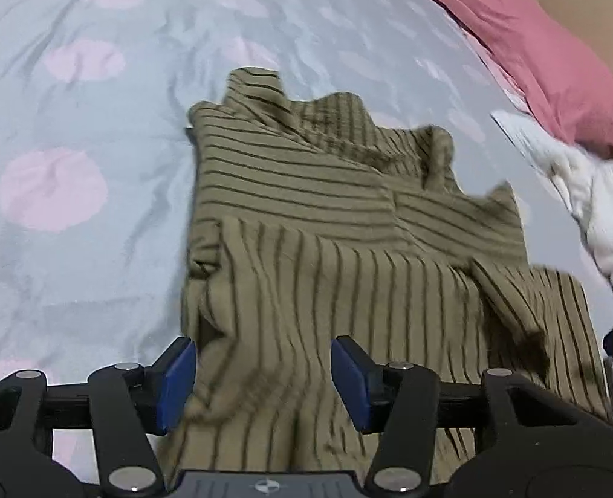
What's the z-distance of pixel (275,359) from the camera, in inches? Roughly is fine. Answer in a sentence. That's 8 inches.
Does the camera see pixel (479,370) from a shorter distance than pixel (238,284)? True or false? False.
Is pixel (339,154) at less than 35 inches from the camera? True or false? True.
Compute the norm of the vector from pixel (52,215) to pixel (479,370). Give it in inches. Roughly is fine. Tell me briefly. Just about 11 inches.
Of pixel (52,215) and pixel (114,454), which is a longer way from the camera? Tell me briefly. pixel (52,215)
